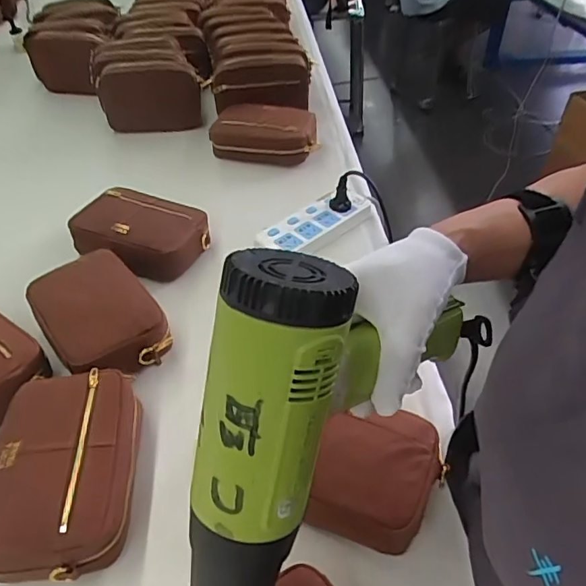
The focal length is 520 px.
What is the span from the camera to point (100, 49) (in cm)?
97.6

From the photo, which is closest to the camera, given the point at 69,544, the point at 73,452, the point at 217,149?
the point at 69,544

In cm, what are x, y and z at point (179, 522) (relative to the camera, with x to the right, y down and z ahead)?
(-10.5, 21.2, 47.0)

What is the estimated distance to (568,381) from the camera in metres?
0.23

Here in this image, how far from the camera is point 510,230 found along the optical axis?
36.7 cm

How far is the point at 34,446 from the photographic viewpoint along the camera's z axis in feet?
1.57

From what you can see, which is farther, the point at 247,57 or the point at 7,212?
the point at 7,212

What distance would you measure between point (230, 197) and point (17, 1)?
0.91 metres

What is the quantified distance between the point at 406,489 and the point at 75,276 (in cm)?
45.1

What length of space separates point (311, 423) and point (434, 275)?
0.411 feet

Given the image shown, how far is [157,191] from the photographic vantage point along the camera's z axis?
38.81 inches

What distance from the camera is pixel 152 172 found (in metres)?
0.98

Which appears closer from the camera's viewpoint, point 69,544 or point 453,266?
point 453,266

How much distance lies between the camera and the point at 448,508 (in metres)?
0.47

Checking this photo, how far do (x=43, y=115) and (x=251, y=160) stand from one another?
52.0 centimetres

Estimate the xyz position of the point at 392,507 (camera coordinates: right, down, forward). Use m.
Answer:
(0.085, 0.183, 0.437)

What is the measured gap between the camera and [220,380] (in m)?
0.26

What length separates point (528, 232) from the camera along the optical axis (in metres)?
0.37

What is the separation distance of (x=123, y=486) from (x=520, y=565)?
0.35 m

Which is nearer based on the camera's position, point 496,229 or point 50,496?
point 496,229

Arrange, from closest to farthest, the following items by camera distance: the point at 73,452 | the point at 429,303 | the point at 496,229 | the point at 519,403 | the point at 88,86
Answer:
the point at 519,403 → the point at 429,303 → the point at 496,229 → the point at 73,452 → the point at 88,86

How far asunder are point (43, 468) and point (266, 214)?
0.64 m

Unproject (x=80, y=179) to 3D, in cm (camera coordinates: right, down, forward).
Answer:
(-43.9, -23.4, 106.4)
